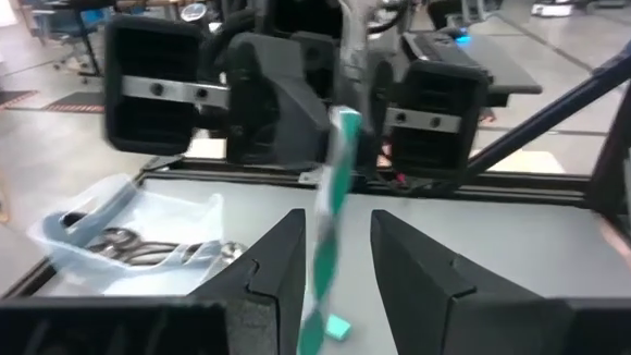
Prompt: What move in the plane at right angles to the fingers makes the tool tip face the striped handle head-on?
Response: 0.2 cm to the left / 1.4 cm up.

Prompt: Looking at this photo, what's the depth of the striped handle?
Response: Approx. 10.3 cm.

